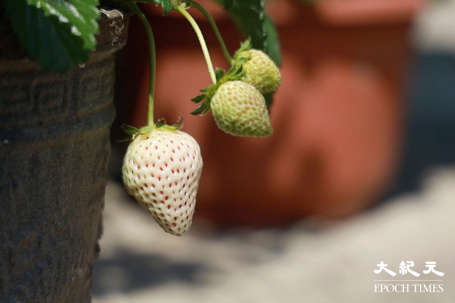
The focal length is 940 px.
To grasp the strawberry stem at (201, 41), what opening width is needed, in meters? Approx. 0.002 meters
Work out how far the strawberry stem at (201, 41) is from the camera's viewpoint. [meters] Approx. 0.332 meters
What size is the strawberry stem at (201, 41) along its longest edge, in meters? Approx. 0.030 meters
